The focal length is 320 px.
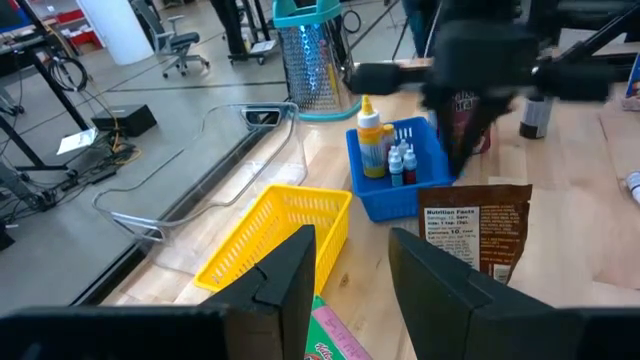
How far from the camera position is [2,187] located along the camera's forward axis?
2371mm

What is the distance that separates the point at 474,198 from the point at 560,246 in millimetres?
150

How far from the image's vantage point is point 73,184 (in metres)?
2.431

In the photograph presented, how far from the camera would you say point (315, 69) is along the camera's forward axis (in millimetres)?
596

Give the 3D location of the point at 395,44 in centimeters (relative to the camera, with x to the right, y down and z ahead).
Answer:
(73.8, -140.8, 328.0)

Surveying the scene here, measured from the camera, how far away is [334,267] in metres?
0.354

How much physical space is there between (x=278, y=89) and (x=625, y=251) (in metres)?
2.948

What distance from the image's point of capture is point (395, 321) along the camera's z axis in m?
0.292

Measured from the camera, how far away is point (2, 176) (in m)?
2.153

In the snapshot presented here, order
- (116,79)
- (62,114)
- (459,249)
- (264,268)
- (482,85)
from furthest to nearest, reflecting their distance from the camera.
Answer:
(116,79)
(62,114)
(459,249)
(482,85)
(264,268)

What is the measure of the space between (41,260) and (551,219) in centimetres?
238.4

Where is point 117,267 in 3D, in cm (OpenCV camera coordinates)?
(-25.8, 10.6, 40.4)

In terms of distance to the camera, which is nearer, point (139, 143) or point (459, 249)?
point (459, 249)

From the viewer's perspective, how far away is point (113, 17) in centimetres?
418.6

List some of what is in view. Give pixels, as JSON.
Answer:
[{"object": "blue mesh basket", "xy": [400, 185]}]

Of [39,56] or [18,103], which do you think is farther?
[18,103]

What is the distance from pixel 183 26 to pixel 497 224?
567.6 centimetres

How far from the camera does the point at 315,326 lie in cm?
17.2
